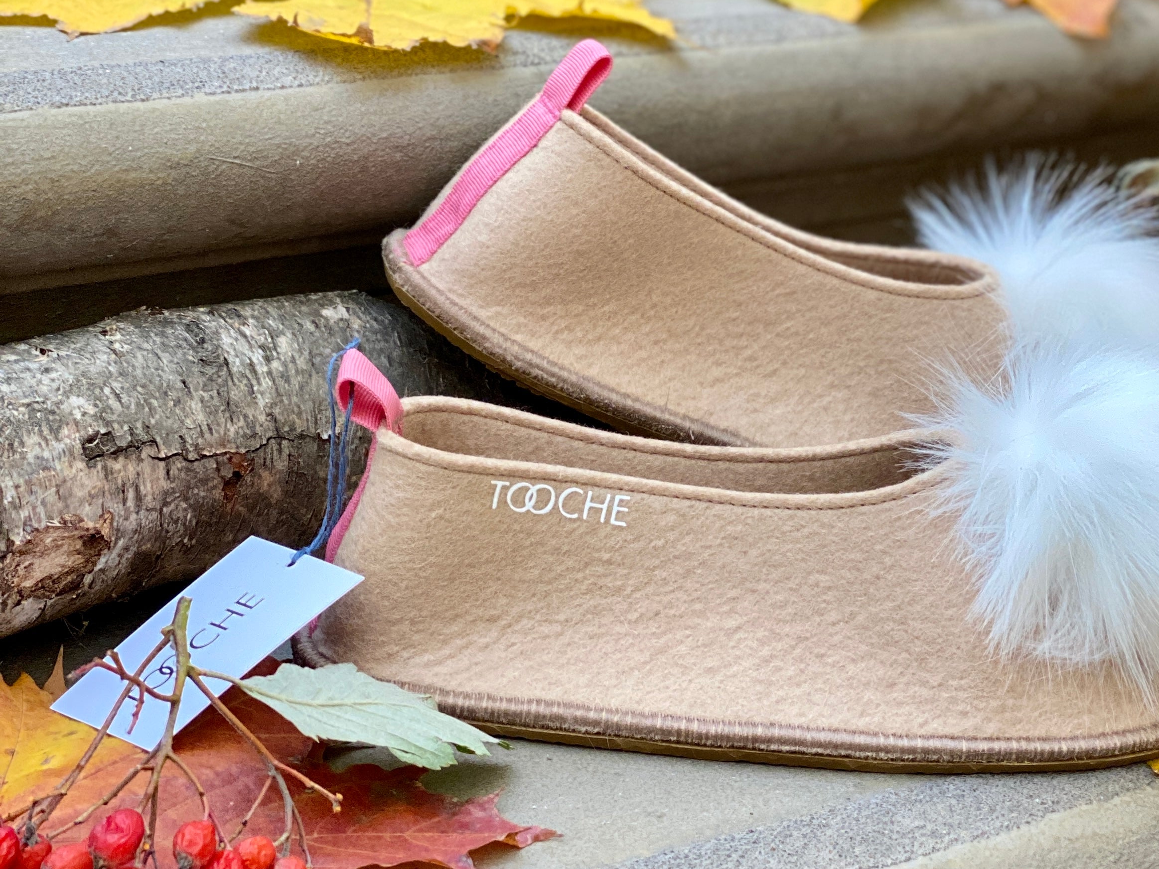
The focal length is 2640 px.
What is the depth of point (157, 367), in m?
0.70
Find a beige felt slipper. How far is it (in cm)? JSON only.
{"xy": [800, 595], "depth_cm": 67.9}
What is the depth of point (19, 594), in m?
0.67
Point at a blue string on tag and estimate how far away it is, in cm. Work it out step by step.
Pixel: (334, 456)
Edges: (310, 555), (356, 333)
Size in the image = sqrt((356 - 310)**2 + (555 - 333)**2) = 227 px
True size ~ 5.8 cm
Depth = focal length * true size / size in the image = 2640 * 5.8 / 227 = 67.5 cm
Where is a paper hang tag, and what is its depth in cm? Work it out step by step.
Pixel: (217, 635)
Edges: (73, 719), (330, 562)
Size in the image = sqrt((330 - 73)**2 + (719 - 562)**2) = 301 px
True size ~ 7.4 cm
Depth = focal length * true size / size in the image = 2640 * 7.4 / 301 = 64.9 cm
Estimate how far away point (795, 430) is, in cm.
73.9
